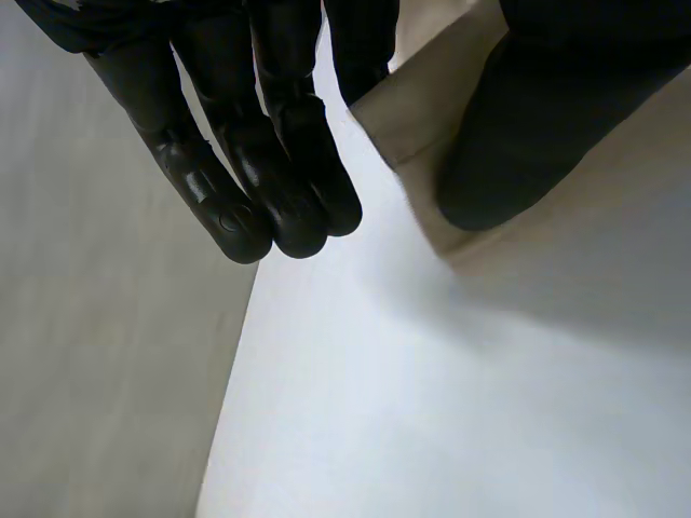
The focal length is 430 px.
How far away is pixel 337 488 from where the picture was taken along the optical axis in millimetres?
331

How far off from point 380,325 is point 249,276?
0.893 feet

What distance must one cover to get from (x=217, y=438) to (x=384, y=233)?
1.199 ft

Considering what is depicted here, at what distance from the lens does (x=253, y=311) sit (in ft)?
1.739

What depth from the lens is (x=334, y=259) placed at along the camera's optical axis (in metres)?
0.397

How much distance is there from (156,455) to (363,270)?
39.0cm

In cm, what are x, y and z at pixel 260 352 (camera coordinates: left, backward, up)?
(9.8, -48.6, -10.3)

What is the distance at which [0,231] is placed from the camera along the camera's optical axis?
42.3 cm

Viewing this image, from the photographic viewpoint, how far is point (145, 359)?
50.6 cm

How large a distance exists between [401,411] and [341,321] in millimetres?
102

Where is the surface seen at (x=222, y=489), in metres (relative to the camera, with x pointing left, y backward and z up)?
(0.143, -0.488, -0.264)

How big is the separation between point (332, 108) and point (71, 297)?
35.2cm

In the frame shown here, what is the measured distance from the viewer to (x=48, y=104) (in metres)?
0.425

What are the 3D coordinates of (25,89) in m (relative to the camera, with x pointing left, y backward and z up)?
(0.317, -0.415, 0.172)

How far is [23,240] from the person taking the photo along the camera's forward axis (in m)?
0.432

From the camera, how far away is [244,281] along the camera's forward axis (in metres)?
0.547

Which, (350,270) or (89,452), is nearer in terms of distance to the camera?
(350,270)

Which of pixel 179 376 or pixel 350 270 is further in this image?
pixel 179 376

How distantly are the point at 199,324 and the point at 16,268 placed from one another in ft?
0.646

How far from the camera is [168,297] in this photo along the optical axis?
0.508 m
